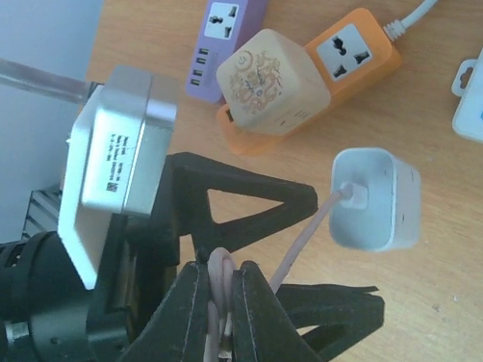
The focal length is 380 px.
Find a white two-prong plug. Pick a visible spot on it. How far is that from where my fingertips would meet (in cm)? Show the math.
Where the fingertips would meet: pixel (220, 281), depth: about 9.5 cm
White two-prong plug: pixel (376, 217), depth: about 15.6 cm
Ahead = object depth - fingertip depth = 15.6 - 9.5 = 6.1 cm
Right of the fingertips: about 6.5 cm
Down from the fingertips: about -0.5 cm
Total distance = sqrt(ahead^2 + right^2 + down^2) = sqrt(6.1^2 + 6.5^2 + (-0.5)^2) = 8.9 cm
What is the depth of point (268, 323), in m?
0.062
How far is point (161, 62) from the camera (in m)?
0.453
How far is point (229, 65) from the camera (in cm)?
27.6
